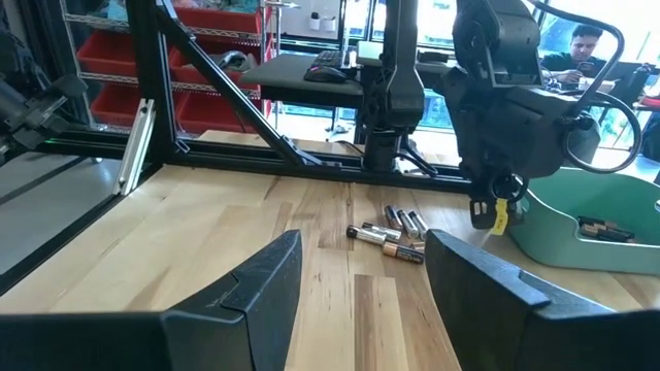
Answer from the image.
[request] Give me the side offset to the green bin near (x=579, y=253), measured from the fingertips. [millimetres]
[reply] right by 269
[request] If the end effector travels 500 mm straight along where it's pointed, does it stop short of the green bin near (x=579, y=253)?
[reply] No.
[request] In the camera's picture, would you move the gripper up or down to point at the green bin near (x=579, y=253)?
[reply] down
